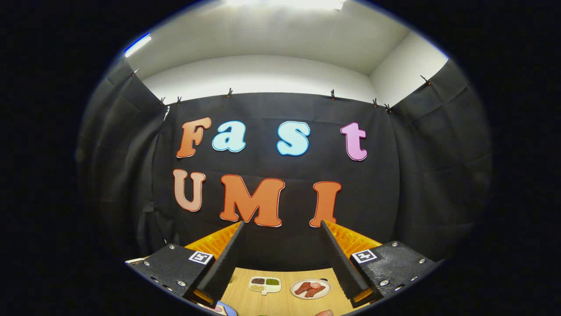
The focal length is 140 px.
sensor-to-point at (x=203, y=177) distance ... 31.3 inches
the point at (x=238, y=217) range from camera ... 28.4 inches
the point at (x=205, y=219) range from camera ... 29.1 inches
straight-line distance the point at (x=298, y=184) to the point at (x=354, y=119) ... 27.1 inches
